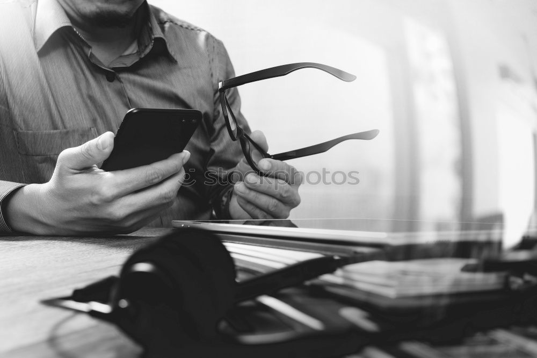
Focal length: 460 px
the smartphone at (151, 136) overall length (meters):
0.128
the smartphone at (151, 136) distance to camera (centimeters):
51.8
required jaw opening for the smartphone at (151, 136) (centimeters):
6.3
